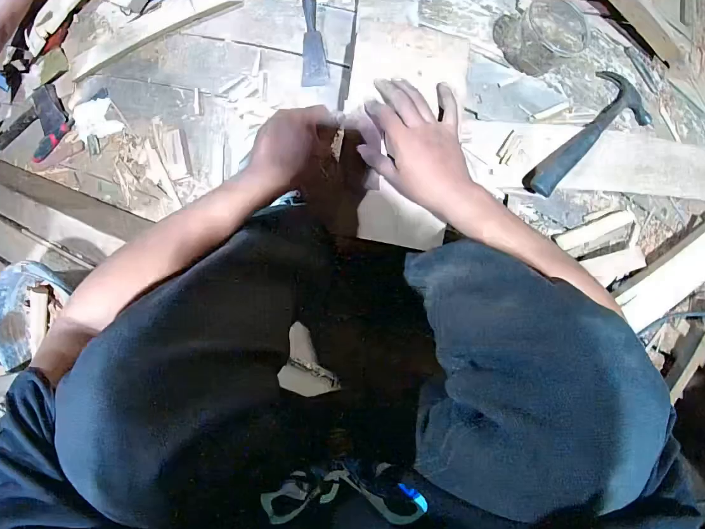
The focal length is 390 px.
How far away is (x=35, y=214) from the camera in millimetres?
546

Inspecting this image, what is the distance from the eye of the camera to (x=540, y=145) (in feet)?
1.869

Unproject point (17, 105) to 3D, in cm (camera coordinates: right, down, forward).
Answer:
(-81.9, -43.2, 64.3)

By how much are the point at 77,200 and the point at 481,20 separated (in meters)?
0.830

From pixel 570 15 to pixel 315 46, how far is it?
0.491 m

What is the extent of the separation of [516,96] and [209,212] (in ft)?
1.733

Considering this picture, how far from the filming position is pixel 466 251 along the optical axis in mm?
366

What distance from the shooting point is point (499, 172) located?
583 mm

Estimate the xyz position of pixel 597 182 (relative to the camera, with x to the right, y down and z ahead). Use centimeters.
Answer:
(44.0, -15.1, 58.3)

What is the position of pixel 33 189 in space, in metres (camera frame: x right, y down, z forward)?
(-0.638, -0.171, 0.582)

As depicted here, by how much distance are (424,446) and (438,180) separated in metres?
0.249

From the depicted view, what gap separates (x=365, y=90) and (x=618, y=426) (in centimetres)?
42.1

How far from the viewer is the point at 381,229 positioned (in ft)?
1.524

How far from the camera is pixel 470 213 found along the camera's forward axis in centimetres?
37.1

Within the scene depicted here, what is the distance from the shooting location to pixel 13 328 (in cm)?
44.2

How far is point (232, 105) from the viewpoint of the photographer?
607 mm

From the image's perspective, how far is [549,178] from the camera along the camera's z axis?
536mm

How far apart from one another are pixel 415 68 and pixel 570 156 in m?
0.304
